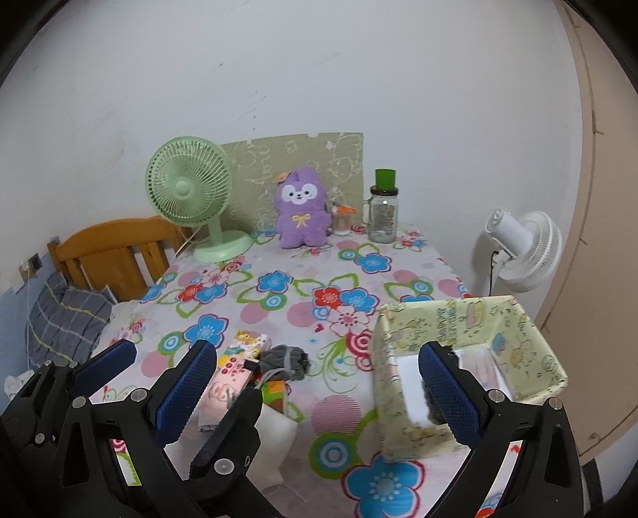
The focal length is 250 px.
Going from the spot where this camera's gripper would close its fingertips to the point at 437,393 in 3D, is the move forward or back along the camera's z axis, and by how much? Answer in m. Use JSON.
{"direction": "back", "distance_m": 0.042}

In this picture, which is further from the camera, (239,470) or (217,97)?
(217,97)

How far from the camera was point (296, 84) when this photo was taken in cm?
52.9

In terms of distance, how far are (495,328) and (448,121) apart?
2.081 ft

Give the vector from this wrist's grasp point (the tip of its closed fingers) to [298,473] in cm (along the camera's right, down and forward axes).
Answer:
(-2.0, 17.2, 6.3)

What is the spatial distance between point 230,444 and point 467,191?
883 millimetres

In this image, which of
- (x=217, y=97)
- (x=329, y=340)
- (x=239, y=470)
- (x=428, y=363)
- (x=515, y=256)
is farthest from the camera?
(x=515, y=256)

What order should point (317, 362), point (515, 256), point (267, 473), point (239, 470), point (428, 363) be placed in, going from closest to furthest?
point (239, 470)
point (428, 363)
point (267, 473)
point (317, 362)
point (515, 256)

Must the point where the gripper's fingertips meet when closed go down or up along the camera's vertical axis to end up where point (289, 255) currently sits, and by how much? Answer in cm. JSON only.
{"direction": "up", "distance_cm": 8.1}

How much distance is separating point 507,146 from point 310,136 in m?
0.689

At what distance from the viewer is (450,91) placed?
1.676 ft

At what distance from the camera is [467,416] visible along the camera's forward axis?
62mm

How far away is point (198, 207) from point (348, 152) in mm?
433

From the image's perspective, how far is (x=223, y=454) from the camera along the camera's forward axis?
0.068m

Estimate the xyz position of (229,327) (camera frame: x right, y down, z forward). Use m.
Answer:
(-0.150, 0.093, 0.393)

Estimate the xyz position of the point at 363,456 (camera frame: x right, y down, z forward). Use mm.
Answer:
(50, 196, 206)

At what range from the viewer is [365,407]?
0.260 metres

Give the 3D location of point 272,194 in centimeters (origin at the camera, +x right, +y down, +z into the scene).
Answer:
(-13.2, -23.6, 70.2)

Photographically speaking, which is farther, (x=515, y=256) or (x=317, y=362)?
(x=515, y=256)

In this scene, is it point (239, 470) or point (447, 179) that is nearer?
point (239, 470)

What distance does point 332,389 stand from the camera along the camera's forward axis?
0.287 m

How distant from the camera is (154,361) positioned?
324 millimetres

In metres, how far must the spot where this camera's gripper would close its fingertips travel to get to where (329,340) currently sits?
0.240

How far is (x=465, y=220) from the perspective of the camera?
29.05 inches

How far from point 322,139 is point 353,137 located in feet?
0.294

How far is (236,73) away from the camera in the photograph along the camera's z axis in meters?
0.496

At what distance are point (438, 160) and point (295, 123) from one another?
1.455 ft
